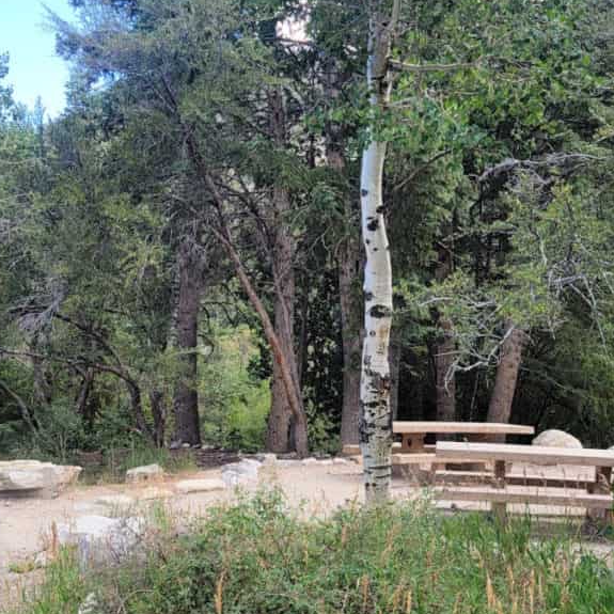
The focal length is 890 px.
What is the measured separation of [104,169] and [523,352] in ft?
25.8

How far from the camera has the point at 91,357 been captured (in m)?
16.1

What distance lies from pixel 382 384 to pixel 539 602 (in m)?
2.13

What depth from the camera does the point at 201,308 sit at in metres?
17.1

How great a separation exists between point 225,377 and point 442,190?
9679 mm

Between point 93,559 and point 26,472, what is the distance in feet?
20.9

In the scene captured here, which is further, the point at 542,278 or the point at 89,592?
the point at 542,278

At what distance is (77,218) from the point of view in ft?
45.6

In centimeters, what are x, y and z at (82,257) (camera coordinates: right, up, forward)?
(-342, 74, 1374)

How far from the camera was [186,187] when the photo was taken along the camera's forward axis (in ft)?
46.6

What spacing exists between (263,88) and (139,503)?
8.03 m

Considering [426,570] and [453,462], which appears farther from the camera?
[453,462]

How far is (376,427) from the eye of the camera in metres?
6.20

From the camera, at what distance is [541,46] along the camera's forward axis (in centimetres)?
616

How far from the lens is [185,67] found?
44.2 ft

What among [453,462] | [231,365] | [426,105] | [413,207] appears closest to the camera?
[426,105]

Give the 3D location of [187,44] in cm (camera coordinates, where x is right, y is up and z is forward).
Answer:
(-174, 379, 1334)

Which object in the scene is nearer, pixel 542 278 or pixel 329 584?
pixel 329 584

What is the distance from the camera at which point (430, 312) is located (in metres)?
14.3

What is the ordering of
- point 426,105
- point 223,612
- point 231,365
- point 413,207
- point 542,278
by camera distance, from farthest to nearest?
point 231,365 → point 413,207 → point 542,278 → point 426,105 → point 223,612

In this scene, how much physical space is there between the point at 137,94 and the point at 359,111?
823cm

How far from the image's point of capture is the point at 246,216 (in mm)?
15136

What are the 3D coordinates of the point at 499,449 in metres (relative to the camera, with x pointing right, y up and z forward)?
(1.70, -1.26, 7.82)
